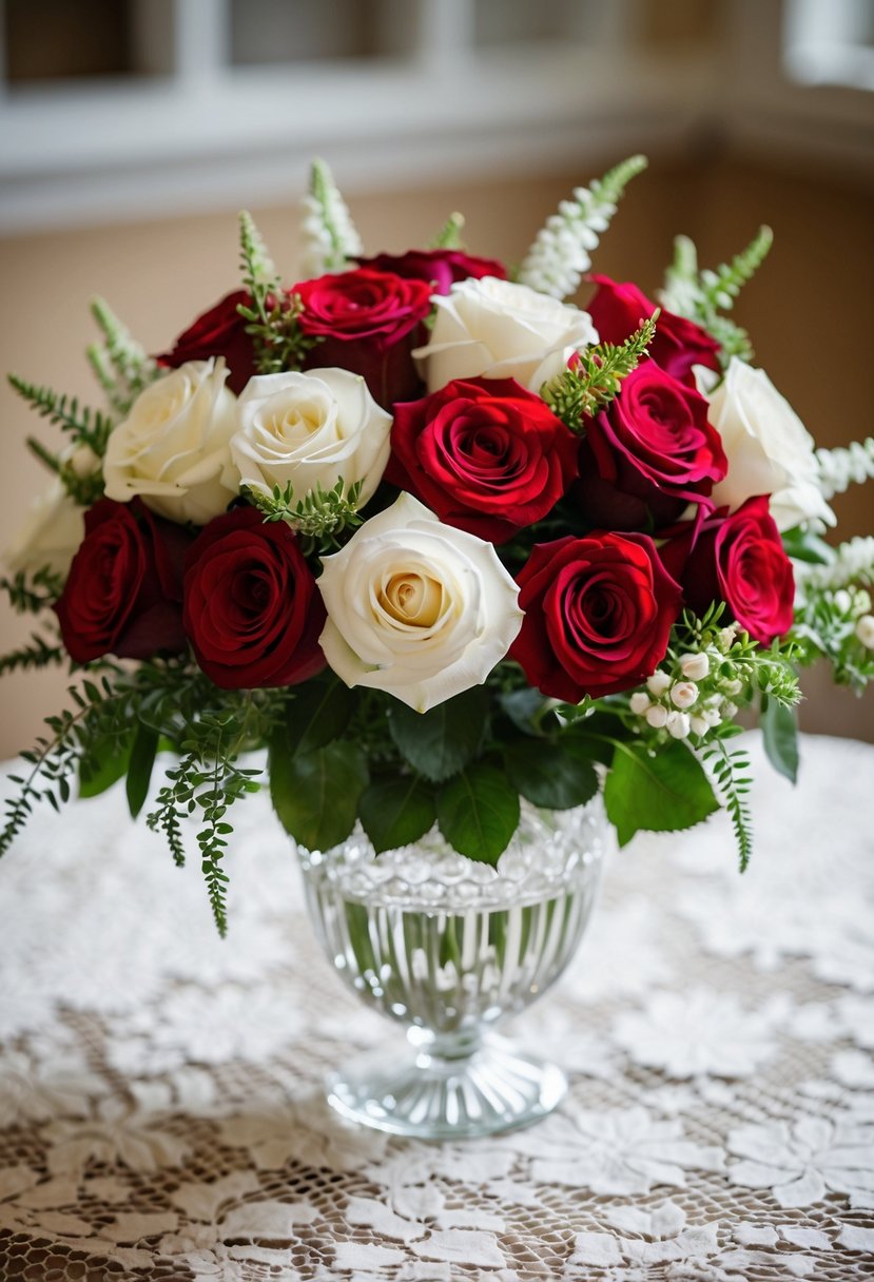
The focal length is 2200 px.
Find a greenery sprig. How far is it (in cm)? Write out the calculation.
Location: (269, 307)
Edge pixels: (244, 209), (287, 368)
Size in pixels = sqrt((287 - 244)^2 + (368 - 209)^2) = 165 px
Actual size ≈ 7.3 cm
Distance from the camera = focal length * actual size / size in pixels = 2200 * 7.3 / 165 = 97.3 cm
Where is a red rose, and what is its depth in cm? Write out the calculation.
Location: (483, 455)
Edge pixels: (391, 438), (576, 473)
Size in pixels = sqrt((576 - 391)^2 + (473 - 438)^2) = 188 px
Actual size ≈ 7.8 cm
Distance from the camera = focal length * actual size / size in pixels = 2200 * 7.8 / 188 = 91.3 cm
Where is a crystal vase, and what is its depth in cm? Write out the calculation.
Location: (455, 967)
Edge pixels: (402, 1133), (524, 805)
Size in pixels = sqrt((524 - 402)^2 + (1133 - 805)^2) = 350 px
Actual size ≈ 16.7 cm
Distance from the camera = focal length * actual size / size in pixels = 2200 * 16.7 / 350 = 105.0 cm
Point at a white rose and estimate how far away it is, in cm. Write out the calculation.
Location: (415, 606)
Edge pixels: (338, 552), (492, 665)
Size in pixels = sqrt((492 - 338)^2 + (665 - 552)^2) = 191 px
Actual size ≈ 7.7 cm
Distance from the camera = focal length * actual size / size in pixels = 2200 * 7.7 / 191 = 88.7 cm
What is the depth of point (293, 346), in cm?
97.7
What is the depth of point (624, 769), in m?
0.985
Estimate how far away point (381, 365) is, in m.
0.969
